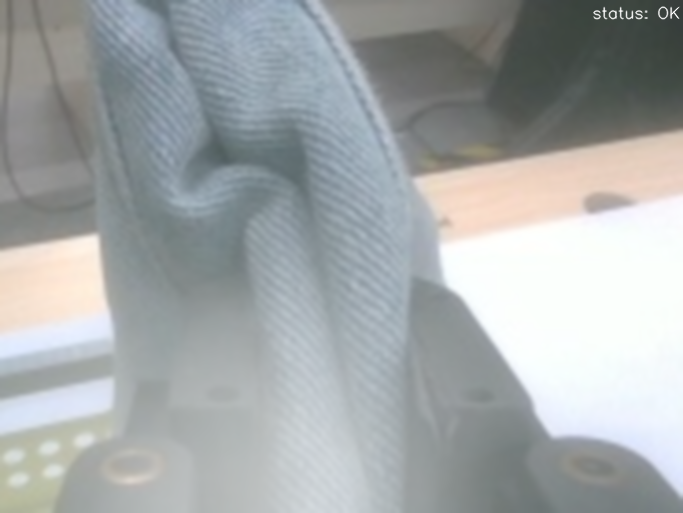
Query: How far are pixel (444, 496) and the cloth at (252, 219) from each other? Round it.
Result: 4 centimeters
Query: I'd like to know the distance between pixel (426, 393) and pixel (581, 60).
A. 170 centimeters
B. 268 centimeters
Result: A
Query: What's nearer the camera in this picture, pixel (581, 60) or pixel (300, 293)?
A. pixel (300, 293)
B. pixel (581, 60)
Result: A
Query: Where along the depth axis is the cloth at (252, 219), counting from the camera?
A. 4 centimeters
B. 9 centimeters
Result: B
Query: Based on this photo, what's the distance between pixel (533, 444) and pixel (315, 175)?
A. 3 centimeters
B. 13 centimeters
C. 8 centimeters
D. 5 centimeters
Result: A
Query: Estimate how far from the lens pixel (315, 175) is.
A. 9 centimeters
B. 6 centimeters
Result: A
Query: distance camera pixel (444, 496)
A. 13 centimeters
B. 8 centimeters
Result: B
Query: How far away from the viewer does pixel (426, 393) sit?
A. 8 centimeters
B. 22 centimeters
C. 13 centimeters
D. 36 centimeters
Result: A
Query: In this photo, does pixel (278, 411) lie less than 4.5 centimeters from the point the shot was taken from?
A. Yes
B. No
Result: B
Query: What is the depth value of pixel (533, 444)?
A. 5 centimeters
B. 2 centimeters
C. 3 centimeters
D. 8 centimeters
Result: D
